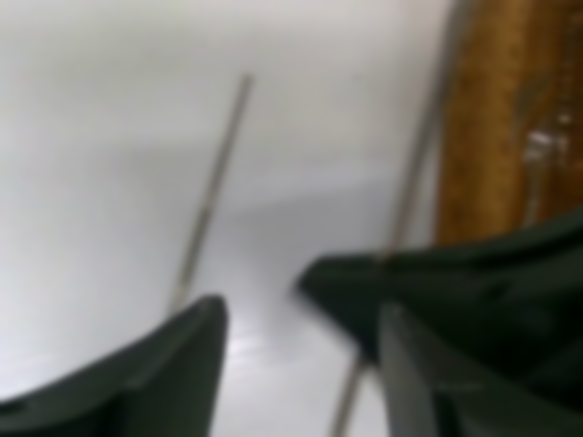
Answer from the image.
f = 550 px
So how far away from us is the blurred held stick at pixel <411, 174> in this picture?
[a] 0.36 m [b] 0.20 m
a
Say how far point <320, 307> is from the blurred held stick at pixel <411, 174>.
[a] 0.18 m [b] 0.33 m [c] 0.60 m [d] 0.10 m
a
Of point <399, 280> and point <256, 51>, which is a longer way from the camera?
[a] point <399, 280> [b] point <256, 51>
b
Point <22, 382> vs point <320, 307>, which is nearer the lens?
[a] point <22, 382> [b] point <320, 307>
b
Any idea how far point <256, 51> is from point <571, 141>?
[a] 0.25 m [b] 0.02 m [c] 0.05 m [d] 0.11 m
a
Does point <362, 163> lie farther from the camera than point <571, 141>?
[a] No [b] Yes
a
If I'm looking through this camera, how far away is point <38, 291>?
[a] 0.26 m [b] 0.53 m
a
